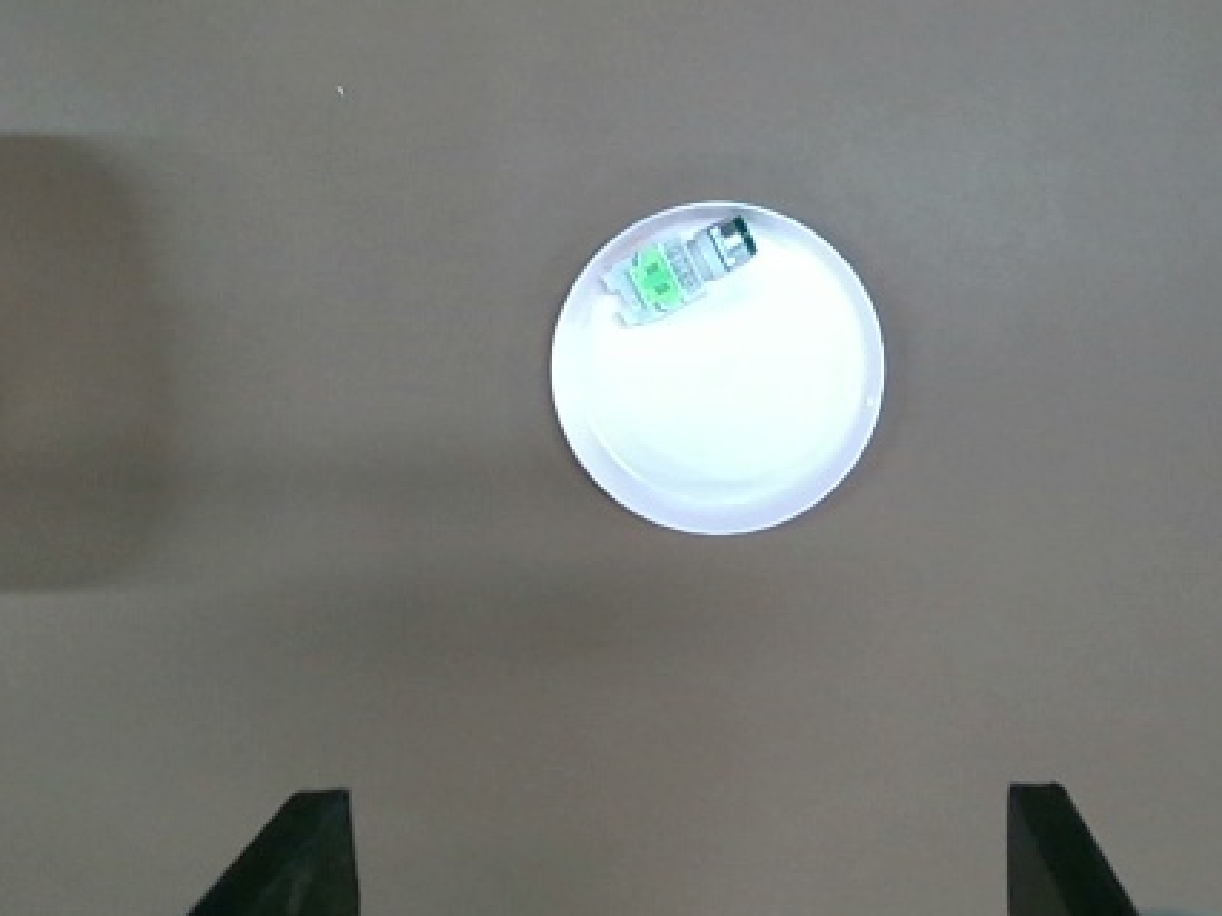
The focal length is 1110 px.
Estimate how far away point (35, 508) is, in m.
0.632
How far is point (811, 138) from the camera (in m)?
0.619
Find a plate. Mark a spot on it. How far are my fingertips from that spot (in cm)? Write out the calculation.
Where the fingertips would meet: pixel (680, 808), depth ≈ 16.4 cm
Plate: pixel (719, 416), depth ≈ 63.0 cm
Ahead = object depth − fingertip depth = 63.0 − 16.4 = 46.6 cm
Right of the fingertips ≈ -0.8 cm
Down from the fingertips ≈ -5.3 cm
Straight-line distance = √(ahead² + right² + down²) = √(46.6² + (-0.8)² + (-5.3)²) = 46.9 cm
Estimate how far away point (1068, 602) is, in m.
0.648
